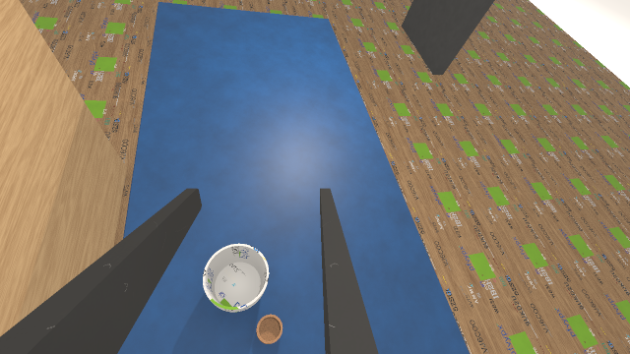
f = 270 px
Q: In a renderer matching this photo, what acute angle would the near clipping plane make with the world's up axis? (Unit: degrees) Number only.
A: 55
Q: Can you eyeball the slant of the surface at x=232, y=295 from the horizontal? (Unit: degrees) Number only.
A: 0
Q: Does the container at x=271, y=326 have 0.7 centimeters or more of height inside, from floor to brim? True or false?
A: True
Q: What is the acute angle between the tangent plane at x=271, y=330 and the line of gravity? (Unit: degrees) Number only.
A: 89
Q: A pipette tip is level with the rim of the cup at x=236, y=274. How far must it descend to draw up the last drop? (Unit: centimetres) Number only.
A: 6.3
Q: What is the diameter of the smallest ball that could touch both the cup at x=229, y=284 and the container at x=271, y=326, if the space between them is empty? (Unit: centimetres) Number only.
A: 2.2
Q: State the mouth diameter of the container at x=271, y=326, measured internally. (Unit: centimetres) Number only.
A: 3.1
